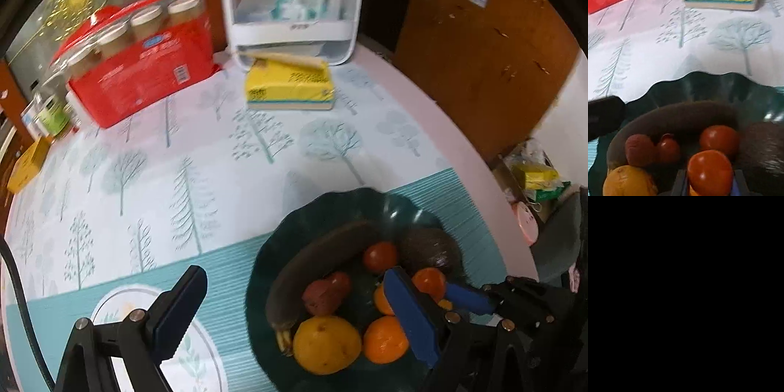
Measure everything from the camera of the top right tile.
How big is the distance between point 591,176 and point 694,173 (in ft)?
0.495

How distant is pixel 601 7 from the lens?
0.492 metres

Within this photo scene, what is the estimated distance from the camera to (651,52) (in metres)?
0.318

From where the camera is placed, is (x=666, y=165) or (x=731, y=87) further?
(x=731, y=87)

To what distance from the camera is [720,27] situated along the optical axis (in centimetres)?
30.9

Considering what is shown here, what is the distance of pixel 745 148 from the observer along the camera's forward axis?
152mm

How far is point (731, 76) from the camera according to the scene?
0.709 feet

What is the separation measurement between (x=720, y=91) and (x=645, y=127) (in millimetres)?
88

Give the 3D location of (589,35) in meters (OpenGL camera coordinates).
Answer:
(-0.228, 0.150, -0.432)

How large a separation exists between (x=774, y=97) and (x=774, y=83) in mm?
44

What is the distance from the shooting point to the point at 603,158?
0.209m

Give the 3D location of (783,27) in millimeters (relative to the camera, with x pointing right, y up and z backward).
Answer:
(144, 111, -276)

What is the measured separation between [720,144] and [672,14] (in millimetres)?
284

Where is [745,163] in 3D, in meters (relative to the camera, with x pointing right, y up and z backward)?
(0.045, -0.050, -0.145)

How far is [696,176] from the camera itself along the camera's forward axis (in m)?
0.101

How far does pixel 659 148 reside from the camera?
186 millimetres

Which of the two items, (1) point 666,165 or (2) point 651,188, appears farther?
(1) point 666,165

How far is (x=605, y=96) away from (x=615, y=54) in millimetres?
90

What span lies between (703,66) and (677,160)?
0.134m

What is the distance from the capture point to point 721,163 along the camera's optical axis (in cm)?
10.4

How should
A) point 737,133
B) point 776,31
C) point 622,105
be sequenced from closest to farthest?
point 622,105, point 737,133, point 776,31

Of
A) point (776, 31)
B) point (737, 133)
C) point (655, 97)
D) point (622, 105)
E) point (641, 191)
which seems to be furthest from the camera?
point (776, 31)

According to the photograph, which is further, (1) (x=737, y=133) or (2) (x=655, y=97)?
(2) (x=655, y=97)
